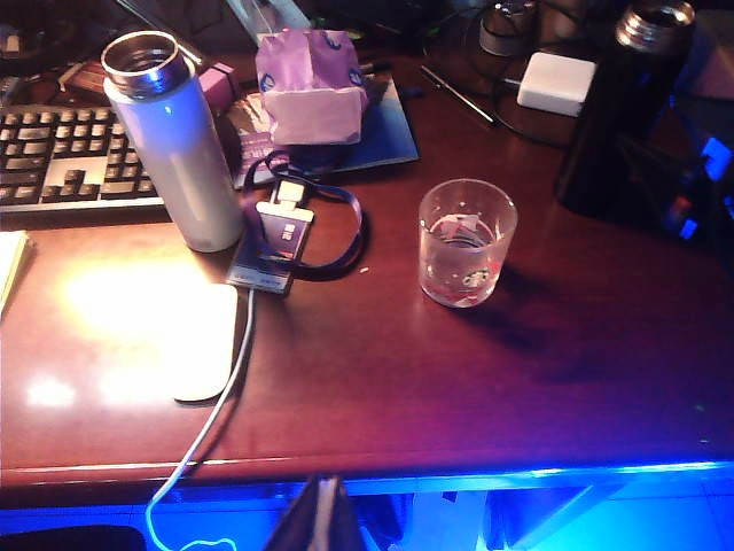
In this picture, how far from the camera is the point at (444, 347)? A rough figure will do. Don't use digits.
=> Forty-six centimetres.
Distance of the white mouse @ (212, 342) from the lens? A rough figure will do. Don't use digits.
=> Forty-six centimetres.
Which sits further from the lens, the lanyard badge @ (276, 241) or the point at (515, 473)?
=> The lanyard badge @ (276, 241).
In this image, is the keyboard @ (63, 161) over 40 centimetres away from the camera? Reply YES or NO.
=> YES.
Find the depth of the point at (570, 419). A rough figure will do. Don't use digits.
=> Forty-two centimetres.
